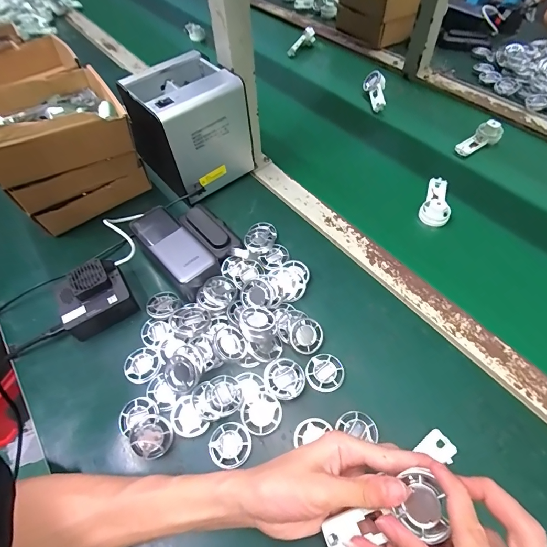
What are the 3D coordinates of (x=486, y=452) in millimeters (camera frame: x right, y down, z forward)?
(198, 167, 323)

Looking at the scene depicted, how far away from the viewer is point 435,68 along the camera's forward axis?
2.350ft

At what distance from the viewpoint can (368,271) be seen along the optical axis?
0.45m

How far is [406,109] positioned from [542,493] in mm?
619

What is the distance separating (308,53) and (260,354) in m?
0.75

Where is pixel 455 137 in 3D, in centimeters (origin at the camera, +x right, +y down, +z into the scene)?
(31.6, -23.8, 60.4)

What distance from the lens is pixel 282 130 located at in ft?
1.89

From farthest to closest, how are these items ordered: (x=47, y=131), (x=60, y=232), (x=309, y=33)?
(x=309, y=33)
(x=60, y=232)
(x=47, y=131)

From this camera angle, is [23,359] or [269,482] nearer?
[269,482]

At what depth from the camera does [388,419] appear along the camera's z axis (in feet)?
1.12

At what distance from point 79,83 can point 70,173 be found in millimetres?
141

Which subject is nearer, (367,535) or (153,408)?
(367,535)

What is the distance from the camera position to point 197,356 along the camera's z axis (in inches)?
14.48

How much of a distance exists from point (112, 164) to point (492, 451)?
54.2 centimetres

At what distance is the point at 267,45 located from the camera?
2.516ft

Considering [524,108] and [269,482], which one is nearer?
[269,482]

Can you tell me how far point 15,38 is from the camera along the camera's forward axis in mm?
752

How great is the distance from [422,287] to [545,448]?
193mm

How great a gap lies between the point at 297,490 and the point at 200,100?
1.398ft

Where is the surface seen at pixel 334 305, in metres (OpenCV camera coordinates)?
(0.073, 0.039, 0.419)

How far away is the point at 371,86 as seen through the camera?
680 mm

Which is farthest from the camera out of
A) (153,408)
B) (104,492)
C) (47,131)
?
(47,131)

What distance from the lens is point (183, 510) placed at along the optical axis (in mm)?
261
